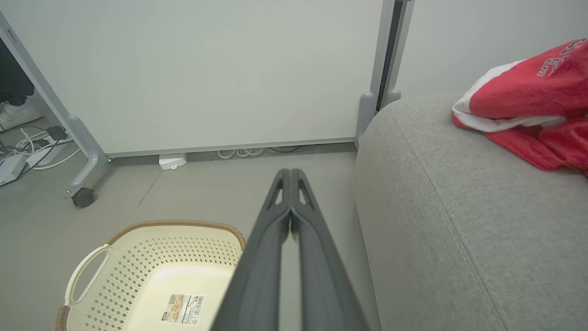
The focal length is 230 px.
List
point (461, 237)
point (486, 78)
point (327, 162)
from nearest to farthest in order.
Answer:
point (461, 237) → point (486, 78) → point (327, 162)

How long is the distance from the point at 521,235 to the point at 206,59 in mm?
682

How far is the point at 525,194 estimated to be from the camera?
20.5 centimetres

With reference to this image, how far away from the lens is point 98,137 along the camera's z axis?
2.474 ft

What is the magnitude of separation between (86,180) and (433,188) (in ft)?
3.155

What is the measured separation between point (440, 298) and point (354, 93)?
57.6 centimetres

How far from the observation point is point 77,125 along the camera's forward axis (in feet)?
2.340

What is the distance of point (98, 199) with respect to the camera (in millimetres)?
735

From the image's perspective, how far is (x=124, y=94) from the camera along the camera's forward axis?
0.652m

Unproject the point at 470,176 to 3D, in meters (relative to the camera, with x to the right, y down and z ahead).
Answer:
(0.194, 0.014, 0.238)

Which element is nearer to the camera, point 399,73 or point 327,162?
point 399,73

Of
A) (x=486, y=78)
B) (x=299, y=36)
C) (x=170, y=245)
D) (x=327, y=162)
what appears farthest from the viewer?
(x=327, y=162)

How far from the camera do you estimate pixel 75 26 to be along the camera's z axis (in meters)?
0.531

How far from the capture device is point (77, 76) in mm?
613

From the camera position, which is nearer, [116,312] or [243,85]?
[116,312]

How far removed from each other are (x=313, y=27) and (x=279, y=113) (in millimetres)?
255

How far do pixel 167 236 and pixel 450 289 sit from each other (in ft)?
1.639

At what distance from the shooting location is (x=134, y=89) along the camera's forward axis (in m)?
0.645

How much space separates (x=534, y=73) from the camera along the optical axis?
238 mm

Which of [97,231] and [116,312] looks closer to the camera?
[116,312]

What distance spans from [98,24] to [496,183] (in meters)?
0.841

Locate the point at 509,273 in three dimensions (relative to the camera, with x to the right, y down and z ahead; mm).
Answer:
(172, 87, 167)

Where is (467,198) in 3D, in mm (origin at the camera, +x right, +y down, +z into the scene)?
(179, 36, 223)
